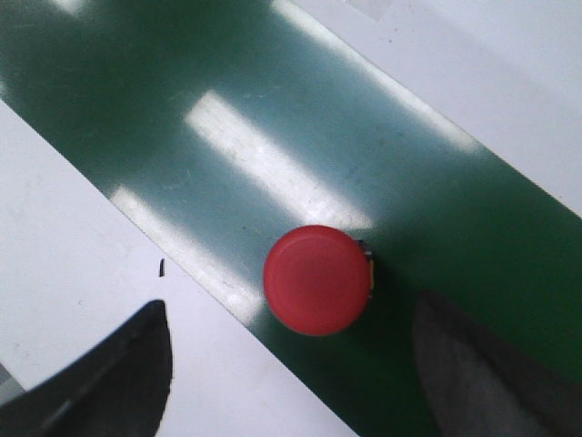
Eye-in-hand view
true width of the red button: 3 centimetres.
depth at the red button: 13 centimetres.
